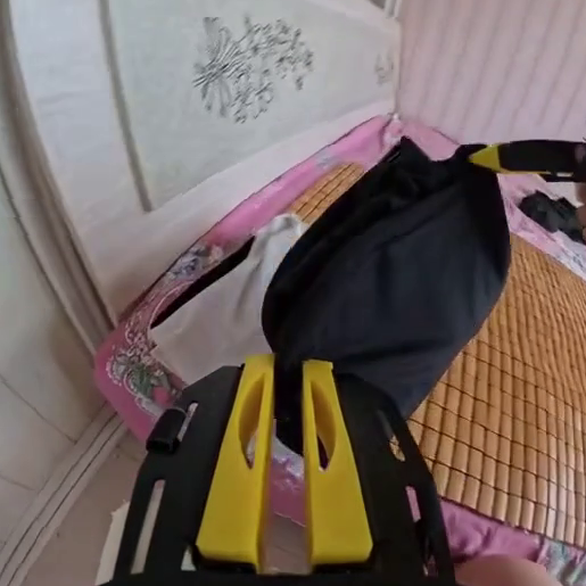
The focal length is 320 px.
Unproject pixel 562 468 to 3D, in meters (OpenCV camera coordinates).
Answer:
(0.414, 0.242, 0.329)

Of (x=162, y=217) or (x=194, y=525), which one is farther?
(x=162, y=217)

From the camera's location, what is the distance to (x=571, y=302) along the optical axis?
65.6cm

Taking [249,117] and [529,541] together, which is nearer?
[529,541]

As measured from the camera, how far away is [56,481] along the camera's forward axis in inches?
21.95

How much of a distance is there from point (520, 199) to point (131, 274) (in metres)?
1.39

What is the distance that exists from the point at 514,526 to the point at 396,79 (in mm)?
1951

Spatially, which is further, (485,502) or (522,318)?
(522,318)

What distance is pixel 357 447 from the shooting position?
77 millimetres

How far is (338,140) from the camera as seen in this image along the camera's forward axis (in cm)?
103.3

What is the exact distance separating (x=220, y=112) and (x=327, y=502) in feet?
1.88

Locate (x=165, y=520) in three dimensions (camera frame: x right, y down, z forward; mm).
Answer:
(-29, 49, 55)

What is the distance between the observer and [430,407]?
1.293 ft

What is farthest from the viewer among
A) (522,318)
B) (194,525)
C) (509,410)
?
(522,318)

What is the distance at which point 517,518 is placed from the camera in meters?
0.28

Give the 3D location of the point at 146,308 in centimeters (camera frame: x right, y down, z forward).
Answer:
(-22.1, 1.8, 45.4)

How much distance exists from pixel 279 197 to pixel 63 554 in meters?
1.08

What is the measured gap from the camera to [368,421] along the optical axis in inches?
3.38

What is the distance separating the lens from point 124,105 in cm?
34.1

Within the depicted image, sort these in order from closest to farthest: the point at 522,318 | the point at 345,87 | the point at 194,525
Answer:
the point at 194,525 → the point at 522,318 → the point at 345,87

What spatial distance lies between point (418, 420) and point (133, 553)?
1.326 ft

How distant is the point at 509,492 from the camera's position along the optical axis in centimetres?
30.6

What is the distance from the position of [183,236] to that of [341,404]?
19.64 inches
